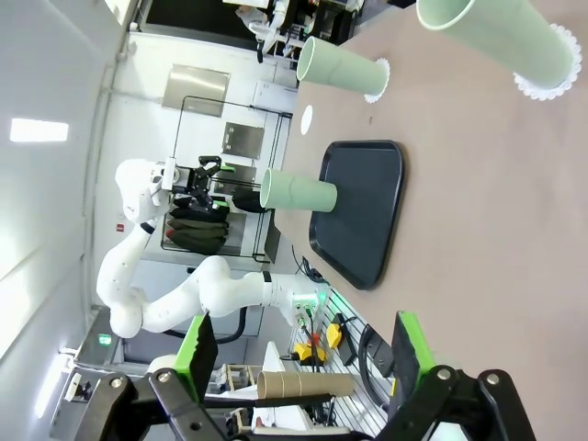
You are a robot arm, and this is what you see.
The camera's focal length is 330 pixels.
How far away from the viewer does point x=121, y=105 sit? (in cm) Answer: 362.0 cm.
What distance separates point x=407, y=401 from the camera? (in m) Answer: 0.082 m.
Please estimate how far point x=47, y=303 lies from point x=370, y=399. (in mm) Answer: 3467 mm.
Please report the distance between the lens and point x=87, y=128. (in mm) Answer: 3207 mm.
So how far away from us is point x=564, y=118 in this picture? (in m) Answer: 0.240 m.
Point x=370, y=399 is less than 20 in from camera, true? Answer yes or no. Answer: No.
